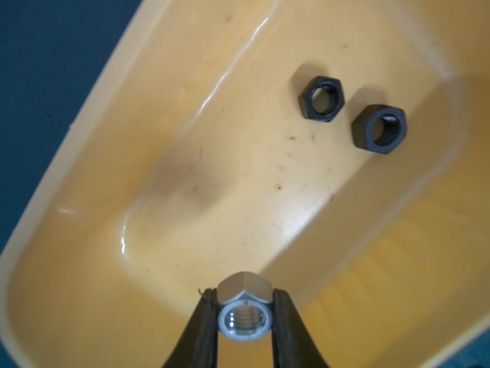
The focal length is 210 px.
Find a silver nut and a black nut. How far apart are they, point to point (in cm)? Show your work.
Silver nut: at (244, 291), depth ~ 7.9 cm
Black nut: at (392, 117), depth ~ 11.4 cm
Difference across the image ~ 10.7 cm
Depth difference = 11.4 - 7.9 = 3.5 cm
Straight-line distance = sqrt(difference across the image**2 + depth difference**2) = sqrt(10.7**2 + 3.5**2) = 11.3 cm
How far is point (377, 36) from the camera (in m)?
0.111
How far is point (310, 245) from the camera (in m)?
0.145
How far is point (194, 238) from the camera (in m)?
0.142
